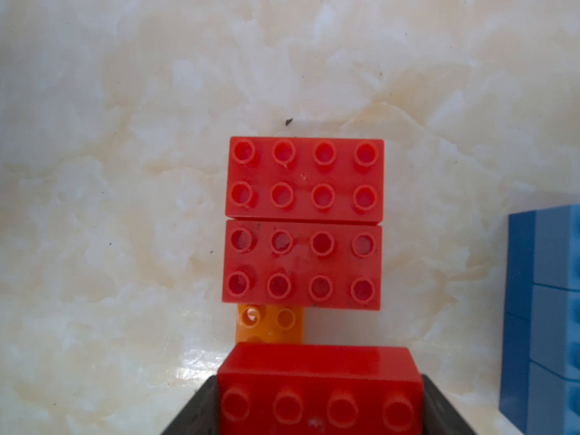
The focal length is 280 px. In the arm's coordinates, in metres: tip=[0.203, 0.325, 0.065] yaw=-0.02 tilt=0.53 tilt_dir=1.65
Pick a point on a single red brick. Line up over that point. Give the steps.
Single red brick: at (318, 424)
Where the gripper would land: (320, 398)
Offset right in the picture: about 0.000 m
Offset up in the picture: about -0.001 m
Picture right, in the arm's axes = (cos(yaw), sin(yaw)) = (cos(-0.02), sin(-0.02)) = (1.000, -0.020)
Picture up, in the arm's axes = (-sin(yaw), cos(yaw)) = (0.020, 1.000)
Move = offset right * picture right + offset up * picture up = 0.000 * (1.000, -0.020) + (-0.001) * (0.020, 1.000) = (0.000, -0.001) m
Target = tip + move = (0.203, 0.325) + (0.000, -0.001) = (0.203, 0.324) m
Distance to move = sqrt(0.000^2 + (-0.001)^2) = 0.001 m
Lined up before moving (within 0.02 m)? 0.001 < 0.02, so yes
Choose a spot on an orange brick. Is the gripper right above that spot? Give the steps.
Orange brick: at (268, 327)
Where the gripper would land: (320, 398)
Offset right in the picture: about -0.025 m
Offset up in the picture: about 0.015 m
Picture right, in the arm's axes = (cos(yaw), sin(yaw)) = (cos(-0.02), sin(-0.02)) = (1.000, -0.020)
Picture up, in the arm's axes = (-sin(yaw), cos(yaw)) = (0.020, 1.000)
Move = offset right * picture right + offset up * picture up = -0.025 * (1.000, -0.020) + 0.015 * (0.020, 1.000) = (-0.025, 0.015) m
Target = tip + move = (0.203, 0.325) + (-0.025, 0.015) = (0.178, 0.340) m
Distance to move = sqrt((-0.025)^2 + 0.015^2) = 0.029 m
Lined up (within 0.02 m)? 0.029 >= 0.02, so no
